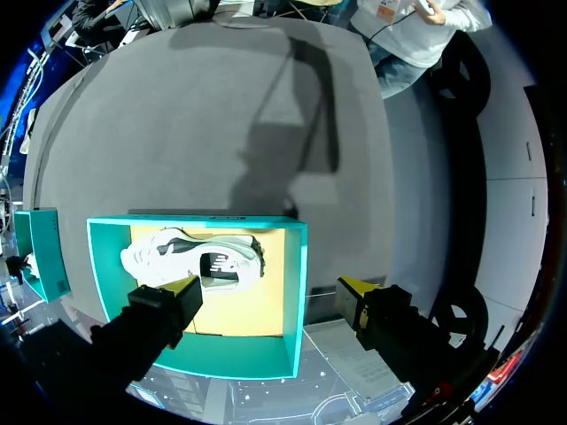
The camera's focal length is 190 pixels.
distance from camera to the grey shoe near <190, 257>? The distance between the camera and the grey shoe near <190, 257> comes out to 259 mm.
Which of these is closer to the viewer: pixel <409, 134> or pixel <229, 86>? The nearer to the camera, of pixel <409, 134> and pixel <229, 86>, is pixel <229, 86>.
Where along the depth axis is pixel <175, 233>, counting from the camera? The depth of pixel <175, 233> is 316 mm.
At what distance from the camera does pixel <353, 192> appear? The z-distance from the camera to pixel <353, 192> is 391 mm.
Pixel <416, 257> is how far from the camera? From the viewpoint of this photo, pixel <416, 257> is 1206 mm away.
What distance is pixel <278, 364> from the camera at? Measured from the camera, pixel <278, 364> is 285 mm away.
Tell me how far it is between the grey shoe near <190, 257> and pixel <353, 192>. The direct distance between the grey shoe near <190, 257> and pixel <353, 192> works out to 346 mm.
